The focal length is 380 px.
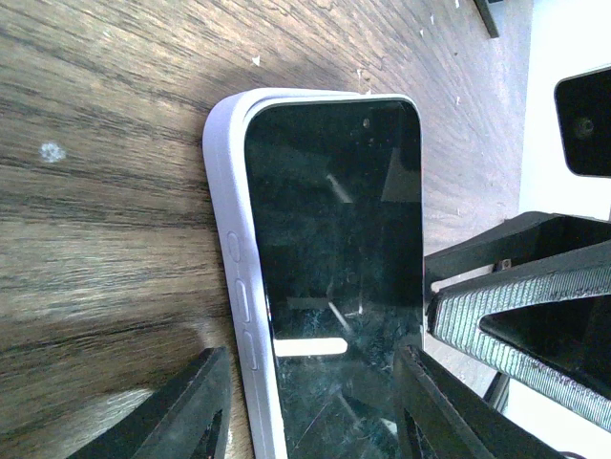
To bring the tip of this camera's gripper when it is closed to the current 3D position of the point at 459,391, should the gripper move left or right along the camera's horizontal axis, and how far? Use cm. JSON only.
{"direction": "right", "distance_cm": 2.6}

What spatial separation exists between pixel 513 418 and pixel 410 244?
755 millimetres

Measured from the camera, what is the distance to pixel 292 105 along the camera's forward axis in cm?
9.2

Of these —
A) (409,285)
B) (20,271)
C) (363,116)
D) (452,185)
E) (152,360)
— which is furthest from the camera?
(452,185)

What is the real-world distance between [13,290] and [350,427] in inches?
4.03

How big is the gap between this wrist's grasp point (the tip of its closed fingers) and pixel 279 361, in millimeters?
9

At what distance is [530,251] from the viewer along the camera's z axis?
0.159 m

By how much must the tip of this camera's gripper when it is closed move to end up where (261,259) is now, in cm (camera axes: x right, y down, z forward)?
(-1.2, -2.8, -0.4)

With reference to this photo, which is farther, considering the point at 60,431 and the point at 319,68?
the point at 319,68

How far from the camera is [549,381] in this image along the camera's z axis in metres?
0.121

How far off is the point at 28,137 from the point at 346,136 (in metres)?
0.073

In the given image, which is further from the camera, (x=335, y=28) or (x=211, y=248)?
(x=335, y=28)

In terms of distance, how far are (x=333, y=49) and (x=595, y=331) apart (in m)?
0.134

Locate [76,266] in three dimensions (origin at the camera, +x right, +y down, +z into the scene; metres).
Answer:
(-0.043, 0.006, 0.068)

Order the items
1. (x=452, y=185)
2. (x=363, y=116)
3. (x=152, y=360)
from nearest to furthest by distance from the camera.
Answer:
1. (x=152, y=360)
2. (x=363, y=116)
3. (x=452, y=185)

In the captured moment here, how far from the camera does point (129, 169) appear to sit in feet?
0.247

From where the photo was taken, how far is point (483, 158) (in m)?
0.373

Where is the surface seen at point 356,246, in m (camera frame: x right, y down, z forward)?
(0.014, 0.004, 0.114)

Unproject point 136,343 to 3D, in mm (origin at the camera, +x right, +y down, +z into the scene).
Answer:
(-37, 23, 79)

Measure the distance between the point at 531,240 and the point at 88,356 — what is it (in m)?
0.163

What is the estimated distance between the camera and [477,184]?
0.359 metres

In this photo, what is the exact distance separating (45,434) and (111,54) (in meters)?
0.071

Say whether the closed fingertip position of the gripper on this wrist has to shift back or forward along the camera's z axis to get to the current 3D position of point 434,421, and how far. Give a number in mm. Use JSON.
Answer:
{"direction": "back", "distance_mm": 29}

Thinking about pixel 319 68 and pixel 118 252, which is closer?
pixel 118 252

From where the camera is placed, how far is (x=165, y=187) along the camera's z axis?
0.270 feet

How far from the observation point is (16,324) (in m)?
0.061

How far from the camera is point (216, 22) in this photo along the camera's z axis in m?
0.091
